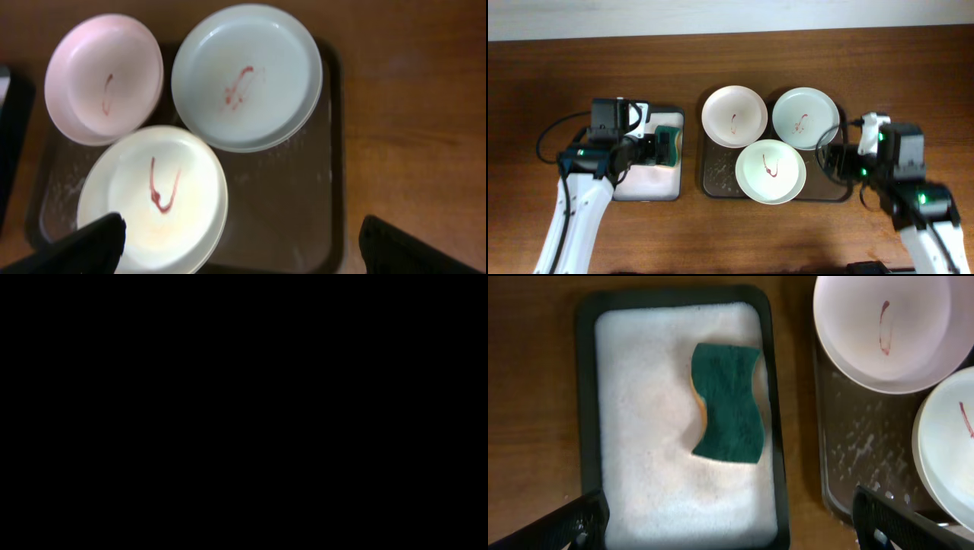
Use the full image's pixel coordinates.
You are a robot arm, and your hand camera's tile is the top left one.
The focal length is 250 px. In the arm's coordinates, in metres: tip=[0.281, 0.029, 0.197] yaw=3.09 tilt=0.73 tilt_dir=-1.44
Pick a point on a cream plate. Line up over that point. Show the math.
Cream plate: at (155, 186)
Spot straight below the gripper: (269, 214)
Gap right in the image ≈ -0.144 m
Gap up in the image ≈ 0.033 m
Image right, in the arm's axes = (cos(yaw), sin(yaw)) = (cos(3.09), sin(3.09)) = (-0.999, 0.052)
Image up, in the arm's axes = (-sin(yaw), cos(yaw)) = (-0.052, -0.999)
Move = gap right × image right + gap up × image up = -0.144 × (-0.999, 0.052) + 0.033 × (-0.052, -0.999) = (0.142, -0.040) m
New position = tip + move = (0.281, 0.029) + (0.142, -0.040) = (0.423, -0.011) m
Length of the move = √(0.142² + (-0.040)²) = 0.148 m
Lined up before moving (within 0.02 m)? 0.148 ≥ 0.02, so no
